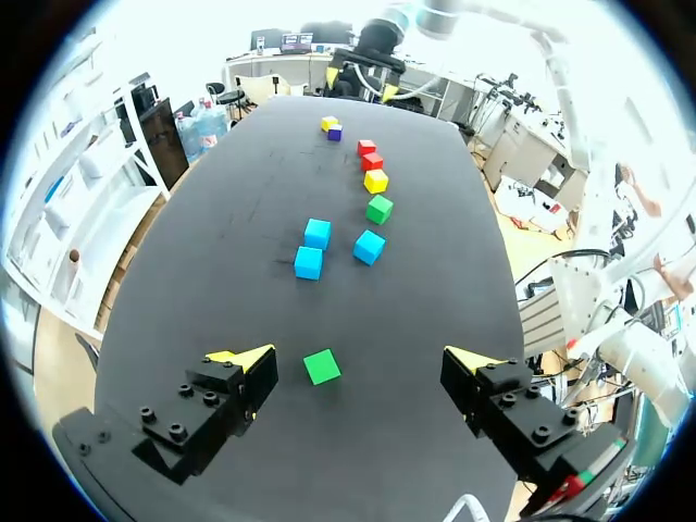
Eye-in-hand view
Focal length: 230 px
The camera's distance to the blue cube at (368, 249) comes out to 30 centimetres.
The real width of the blue cube at (368, 249) is roughly 3 centimetres.
In the real scene, the blue cube at (368, 249) and the yellow cube at (375, 178) are separated by 15 centimetres, point to point.
Between the green cube at (322, 369) and the yellow cube at (375, 178), the one more in the foreground is the green cube.
